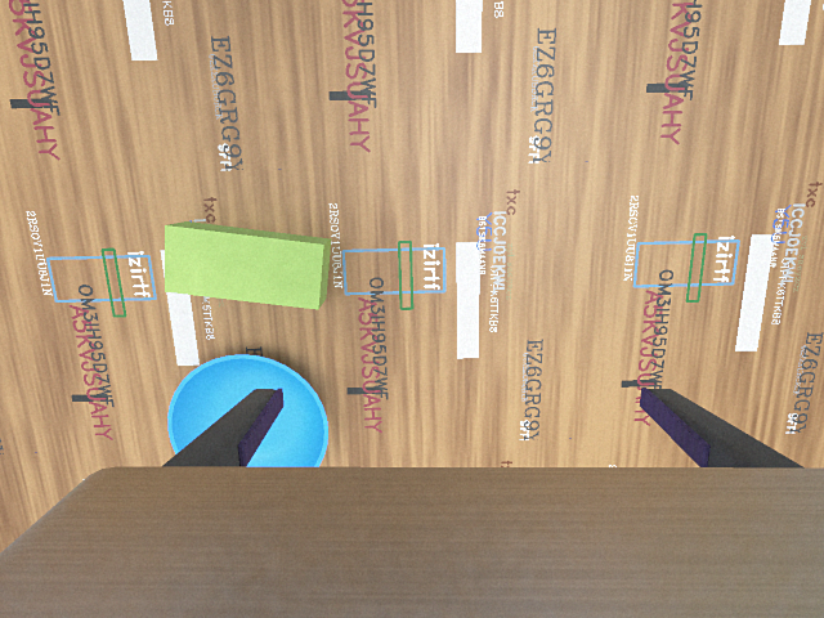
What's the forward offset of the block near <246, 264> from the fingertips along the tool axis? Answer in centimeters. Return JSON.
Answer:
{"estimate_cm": 19.3}
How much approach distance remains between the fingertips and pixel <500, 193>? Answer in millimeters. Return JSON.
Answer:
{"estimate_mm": 229}
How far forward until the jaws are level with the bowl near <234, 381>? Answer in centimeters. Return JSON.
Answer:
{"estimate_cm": 22.0}
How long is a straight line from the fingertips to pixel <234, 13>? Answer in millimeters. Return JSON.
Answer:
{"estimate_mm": 301}
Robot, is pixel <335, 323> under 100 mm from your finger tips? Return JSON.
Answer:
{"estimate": false}
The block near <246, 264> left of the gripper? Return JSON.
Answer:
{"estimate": true}
